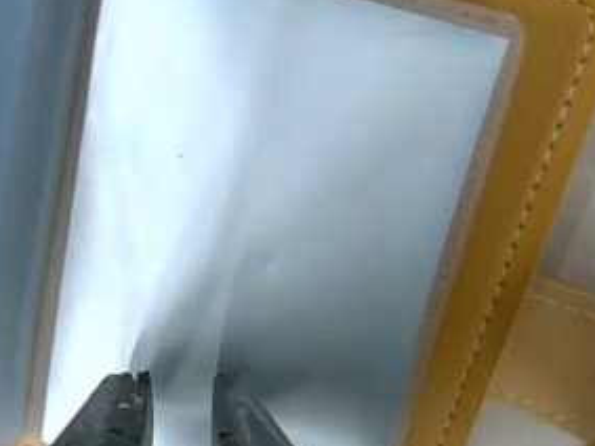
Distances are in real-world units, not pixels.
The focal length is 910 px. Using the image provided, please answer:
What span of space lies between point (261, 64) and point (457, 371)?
2.12 inches

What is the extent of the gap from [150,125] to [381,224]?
3.7 centimetres

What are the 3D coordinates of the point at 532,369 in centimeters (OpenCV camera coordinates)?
(3.4, 2.2, 13.7)

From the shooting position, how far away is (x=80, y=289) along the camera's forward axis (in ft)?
0.480

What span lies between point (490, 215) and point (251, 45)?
0.041 metres

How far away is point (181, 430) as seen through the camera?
14.9 centimetres

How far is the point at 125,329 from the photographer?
146mm

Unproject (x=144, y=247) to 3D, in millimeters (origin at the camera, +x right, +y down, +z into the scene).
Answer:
(-24, 4, 141)

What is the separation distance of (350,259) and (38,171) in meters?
0.049

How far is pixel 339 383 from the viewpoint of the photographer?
139 mm

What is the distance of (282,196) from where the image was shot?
0.133 metres

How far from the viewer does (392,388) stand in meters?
0.138

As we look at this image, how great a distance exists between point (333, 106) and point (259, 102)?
0.42 inches

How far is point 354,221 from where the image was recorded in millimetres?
131

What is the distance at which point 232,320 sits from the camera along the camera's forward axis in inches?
5.54

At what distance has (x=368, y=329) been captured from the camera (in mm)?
136

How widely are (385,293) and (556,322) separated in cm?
2.4

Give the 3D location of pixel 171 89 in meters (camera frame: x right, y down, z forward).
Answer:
(-0.019, -0.019, 0.133)
